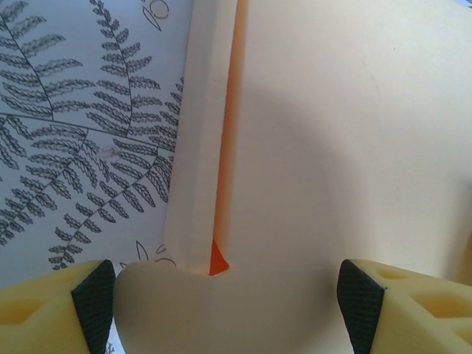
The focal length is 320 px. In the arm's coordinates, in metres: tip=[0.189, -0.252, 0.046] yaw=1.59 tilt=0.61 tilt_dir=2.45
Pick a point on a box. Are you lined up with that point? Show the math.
Box: pixel (342, 124)
Going straight down, the gripper lands at: (228, 274)
Error right in the image ≈ 0.039 m
Error up in the image ≈ 0.044 m
Image right, in the arm's axes = (cos(yaw), sin(yaw)) = (cos(1.59), sin(1.59)) = (-0.019, 1.000)
Image up, in the arm's axes = (-sin(yaw), cos(yaw)) = (-1.000, -0.019)
Move = error right × image right + error up × image up = 0.039 × (-0.019, 1.000) + 0.044 × (-1.000, -0.019) = (-0.045, 0.038) m
New position = tip + move = (0.189, -0.252) + (-0.045, 0.038) = (0.144, -0.214) m
Distance to move = √((-0.045)² + 0.038²) = 0.059 m
Lined up (within 0.02 m)? 0.059 ≥ 0.02, so no
